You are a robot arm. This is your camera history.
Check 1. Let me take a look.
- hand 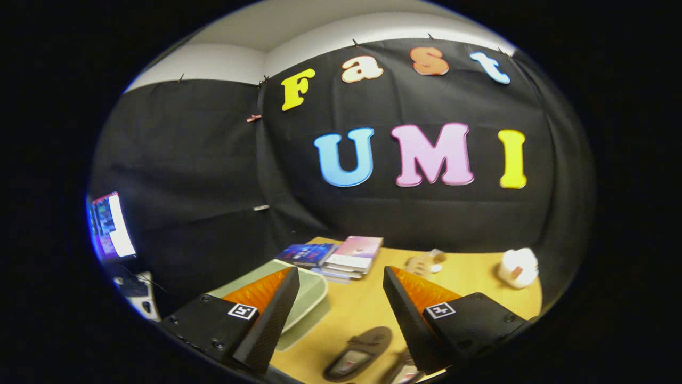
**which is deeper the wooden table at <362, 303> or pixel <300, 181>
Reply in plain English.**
The farther one is pixel <300, 181>.

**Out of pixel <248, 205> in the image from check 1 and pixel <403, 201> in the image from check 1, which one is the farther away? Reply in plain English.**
Probably pixel <248, 205> in the image from check 1.

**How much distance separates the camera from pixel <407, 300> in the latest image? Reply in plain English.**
I'd say 9 cm.

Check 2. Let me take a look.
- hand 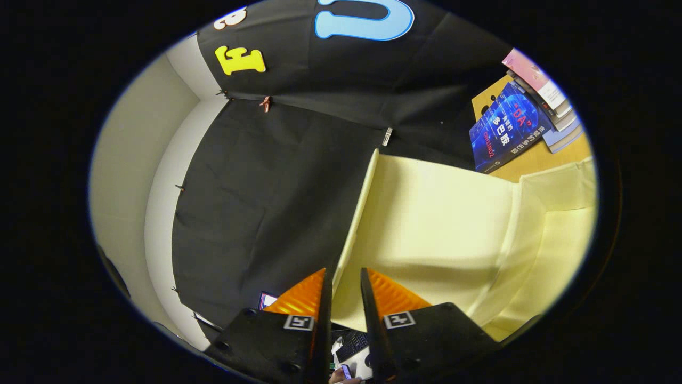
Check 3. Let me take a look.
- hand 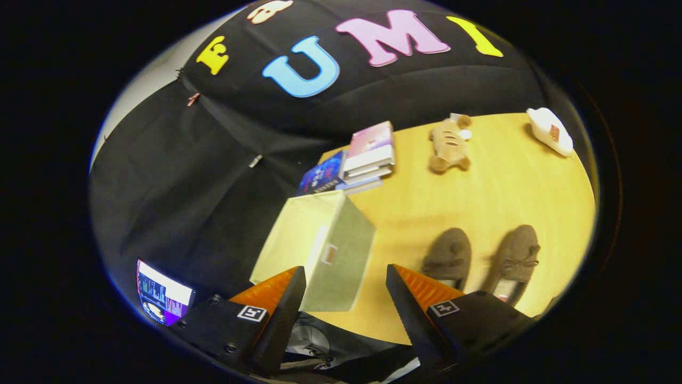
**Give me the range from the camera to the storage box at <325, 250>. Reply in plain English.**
It's about 27 cm away.

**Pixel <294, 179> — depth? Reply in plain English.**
116 cm, roughly.

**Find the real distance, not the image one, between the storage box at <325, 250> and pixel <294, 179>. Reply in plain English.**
Close to 98 cm.

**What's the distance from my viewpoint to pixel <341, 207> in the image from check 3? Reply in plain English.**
About 32 cm from the camera.

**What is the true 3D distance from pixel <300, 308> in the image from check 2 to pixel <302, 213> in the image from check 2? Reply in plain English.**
Approximately 76 cm.

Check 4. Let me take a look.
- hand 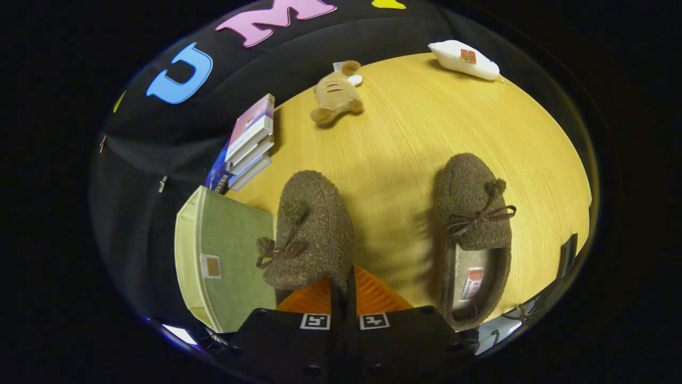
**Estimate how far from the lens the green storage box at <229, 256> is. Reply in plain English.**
Roughly 20 cm from the viewpoint.

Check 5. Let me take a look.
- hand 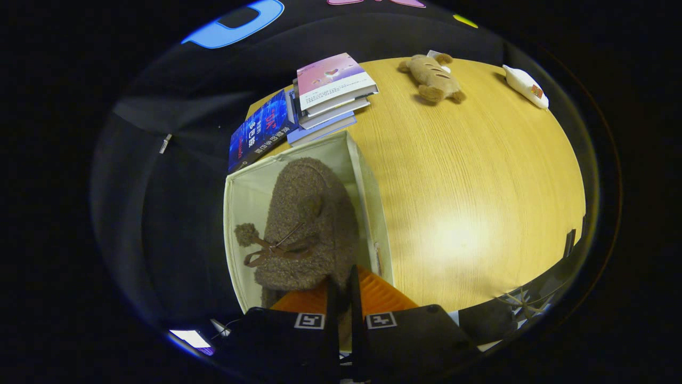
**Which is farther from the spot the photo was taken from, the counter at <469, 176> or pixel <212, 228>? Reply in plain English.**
Pixel <212, 228> sits farther back.

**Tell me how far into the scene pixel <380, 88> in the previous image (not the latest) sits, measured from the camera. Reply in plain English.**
Looks like 34 cm.

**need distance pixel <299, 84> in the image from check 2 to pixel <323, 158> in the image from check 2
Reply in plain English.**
About 51 cm, straight-line.

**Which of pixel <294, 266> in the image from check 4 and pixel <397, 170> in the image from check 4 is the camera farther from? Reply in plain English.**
That's pixel <397, 170> in the image from check 4.

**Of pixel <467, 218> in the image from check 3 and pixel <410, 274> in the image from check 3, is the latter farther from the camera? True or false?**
false

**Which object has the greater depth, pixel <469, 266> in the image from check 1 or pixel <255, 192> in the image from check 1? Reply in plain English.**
It's pixel <255, 192> in the image from check 1.

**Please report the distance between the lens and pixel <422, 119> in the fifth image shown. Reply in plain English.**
I'd say 32 cm.

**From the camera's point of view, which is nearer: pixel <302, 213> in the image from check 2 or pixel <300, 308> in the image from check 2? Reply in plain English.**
Looks like pixel <300, 308> in the image from check 2.

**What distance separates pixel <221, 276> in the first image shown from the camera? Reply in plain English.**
I'd say 78 cm.

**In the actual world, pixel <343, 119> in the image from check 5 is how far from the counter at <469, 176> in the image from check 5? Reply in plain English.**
I get 29 cm.

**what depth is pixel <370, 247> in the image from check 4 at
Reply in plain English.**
Approximately 24 cm.

